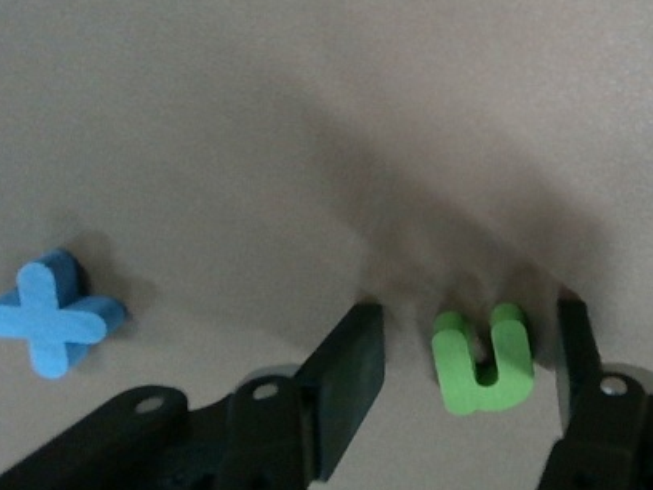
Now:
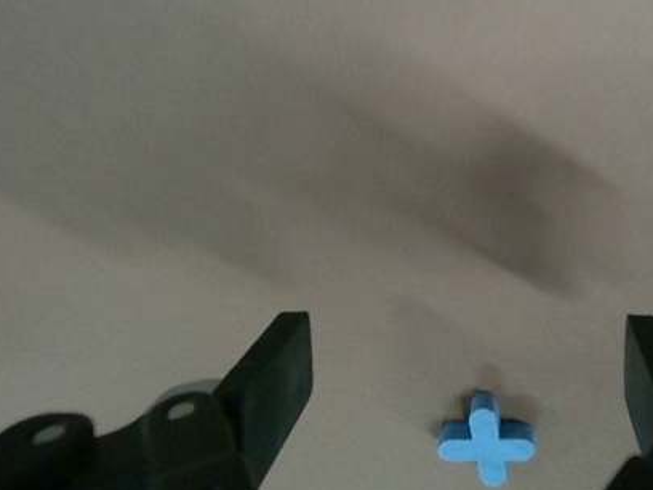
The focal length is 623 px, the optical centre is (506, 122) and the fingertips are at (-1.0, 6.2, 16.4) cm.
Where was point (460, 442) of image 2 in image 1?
[4, 309]
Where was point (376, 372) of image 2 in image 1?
out of view
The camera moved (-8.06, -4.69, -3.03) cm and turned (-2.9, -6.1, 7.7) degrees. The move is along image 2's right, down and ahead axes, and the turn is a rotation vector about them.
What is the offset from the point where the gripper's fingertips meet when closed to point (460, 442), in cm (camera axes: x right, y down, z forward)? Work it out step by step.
Match in image 1: (4, 309)
Lens distortion: small
Corrected for the turn = (4, 309) rotated by (2.9, 6.1, -7.7) degrees = (136, 319)
Parallax in x = 136 − 460 = -324 px
Pixels from centre = 136 − 506 = -370 px
Depth = (focal length × move right − pixels from centre × move ahead) ÷ parallax = (623 × (-8.06) − (-370) × (-3.03)) ÷ (-324) = (-5021.38 − 1121.1) ÷ (-324) = -6142.48 ÷ (-324) = 19.0 cm
Right of the camera = (x − centre x) × depth ÷ focal length = (460 − 506) × 19.0 ÷ 623 = -1.4 cm
Down from the camera = (y − centre y) × depth ÷ focal length = (442 − 122) × 19.0 ÷ 623 = 9.8 cm
Offset = (right, down, depth) − fingertips = (-1.4, 9.8, 19.0) − (-1.0, 6.2, 16.4) = (-0.4, 3.6, 2.6) cm
If I closed now, would that point be between the fingertips? no
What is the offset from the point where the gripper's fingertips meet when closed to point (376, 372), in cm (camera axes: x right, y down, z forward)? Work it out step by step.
Match in image 1: out of view, so can't triangulate
Depth by eye ≈ 19.1 cm
Right of the camera = (x − centre x) × depth ÷ focal length = (376 − 506) × 19.1 ÷ 623 = -4.0 cm
Down from the camera = (y − centre y) × depth ÷ focal length = (372 − 122) × 19.1 ÷ 623 = 7.7 cm
Offset = (right, down, depth) − fingertips = (-4.0, 7.7, 19.1) − (-1.0, 6.2, 16.4) = (-3.0, 1.5, 2.7) cm
If I closed now, would that point be between the fingertips? no
